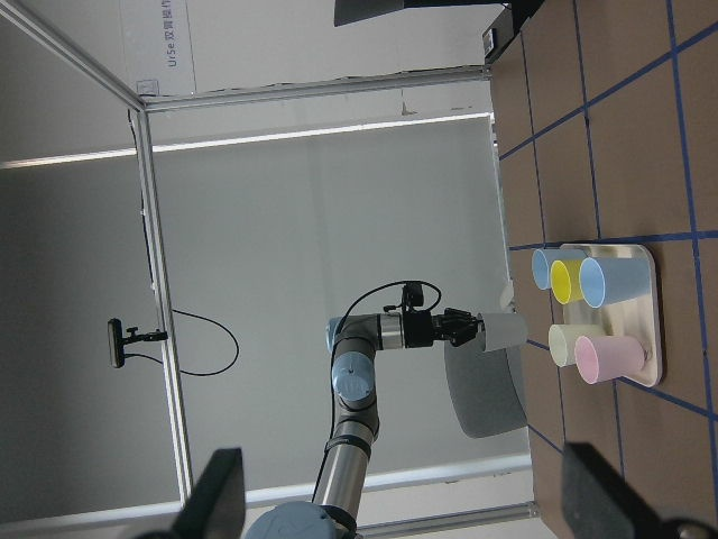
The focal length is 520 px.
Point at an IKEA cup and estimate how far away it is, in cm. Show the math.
Position in the image: (604, 358)
Edge pixels: (610, 336), (610, 378)
Apparent span = 378 - 336 = 42 px
Real span ≈ 6.6 cm
Depth = focal length * real span / apparent span = 520 * 6.6 / 42 = 81.7 cm
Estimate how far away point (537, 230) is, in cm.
118.1
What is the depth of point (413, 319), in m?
1.011
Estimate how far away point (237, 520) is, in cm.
13.9
